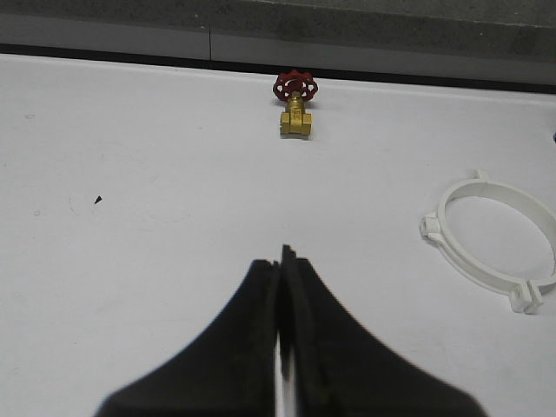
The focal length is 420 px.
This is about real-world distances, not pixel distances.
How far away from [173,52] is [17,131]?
205 millimetres

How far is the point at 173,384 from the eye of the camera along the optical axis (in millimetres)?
61

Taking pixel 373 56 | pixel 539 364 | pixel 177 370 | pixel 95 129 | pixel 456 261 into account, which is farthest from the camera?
pixel 373 56

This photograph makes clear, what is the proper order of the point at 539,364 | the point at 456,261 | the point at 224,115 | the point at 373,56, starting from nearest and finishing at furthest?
the point at 539,364
the point at 456,261
the point at 224,115
the point at 373,56

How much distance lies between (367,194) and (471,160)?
5.55 inches

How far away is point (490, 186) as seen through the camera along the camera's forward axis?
0.439m

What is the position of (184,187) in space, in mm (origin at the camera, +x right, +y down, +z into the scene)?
(-92, -2, 418)

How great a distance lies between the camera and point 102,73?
52.6 centimetres

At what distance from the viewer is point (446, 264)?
386 mm

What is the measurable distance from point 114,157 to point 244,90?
18.2cm

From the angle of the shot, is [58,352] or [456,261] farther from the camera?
[456,261]

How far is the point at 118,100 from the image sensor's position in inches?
19.51

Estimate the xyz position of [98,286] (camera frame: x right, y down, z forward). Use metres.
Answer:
(-0.143, 0.077, 0.341)

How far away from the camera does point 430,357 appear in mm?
326

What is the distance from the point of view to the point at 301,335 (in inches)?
3.19

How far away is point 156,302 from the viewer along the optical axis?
1.102ft

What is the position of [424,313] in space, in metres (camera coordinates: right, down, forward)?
(0.119, 0.101, 0.351)

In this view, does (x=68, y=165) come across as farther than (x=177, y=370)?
Yes

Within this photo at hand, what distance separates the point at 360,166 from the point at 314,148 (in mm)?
55

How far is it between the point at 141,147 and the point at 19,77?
0.192 metres

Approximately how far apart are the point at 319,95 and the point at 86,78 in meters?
0.284

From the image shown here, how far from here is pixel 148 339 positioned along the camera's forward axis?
1.038 ft

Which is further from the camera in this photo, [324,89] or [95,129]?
[324,89]
